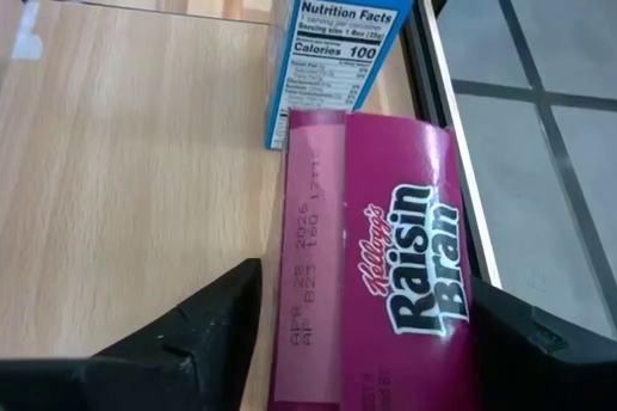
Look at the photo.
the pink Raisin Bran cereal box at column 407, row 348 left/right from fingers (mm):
7 to the right
